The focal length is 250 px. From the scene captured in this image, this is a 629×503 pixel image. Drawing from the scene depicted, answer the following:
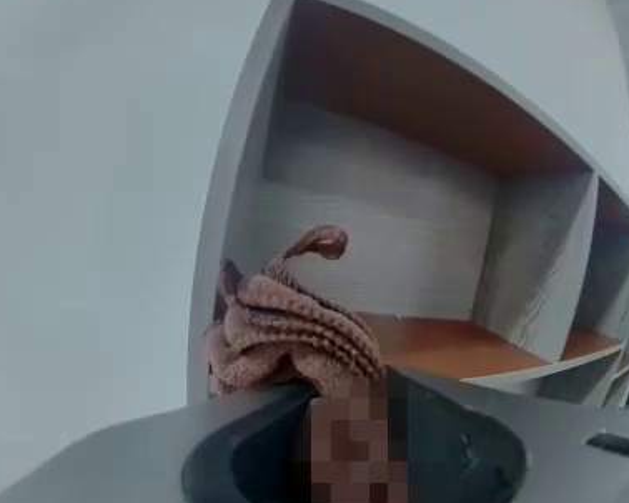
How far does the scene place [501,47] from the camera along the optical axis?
0.266m

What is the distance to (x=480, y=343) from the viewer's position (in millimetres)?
219

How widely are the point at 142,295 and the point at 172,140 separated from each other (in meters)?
0.162

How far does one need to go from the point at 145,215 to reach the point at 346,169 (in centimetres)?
21.1

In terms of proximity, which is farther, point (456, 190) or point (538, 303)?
point (456, 190)

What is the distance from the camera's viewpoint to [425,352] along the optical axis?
0.624 feet

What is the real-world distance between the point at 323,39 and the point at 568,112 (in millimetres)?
535

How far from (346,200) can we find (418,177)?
90 millimetres

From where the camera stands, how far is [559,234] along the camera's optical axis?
0.190 metres

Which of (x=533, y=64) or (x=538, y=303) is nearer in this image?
(x=538, y=303)

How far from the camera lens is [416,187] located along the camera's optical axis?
10.29 inches

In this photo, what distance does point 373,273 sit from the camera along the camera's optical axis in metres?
0.266

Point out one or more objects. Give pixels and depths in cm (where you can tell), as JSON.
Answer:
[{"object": "pink cloth", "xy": [283, 328]}, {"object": "shelf", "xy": [478, 348], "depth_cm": 20.7}]

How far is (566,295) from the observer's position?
176 mm

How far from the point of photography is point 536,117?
0.439 feet

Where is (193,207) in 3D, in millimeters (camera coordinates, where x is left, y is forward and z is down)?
(121, 243, -43)

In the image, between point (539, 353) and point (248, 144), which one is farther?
point (539, 353)

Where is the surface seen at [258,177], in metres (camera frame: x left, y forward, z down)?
(0.050, 0.216, -0.065)
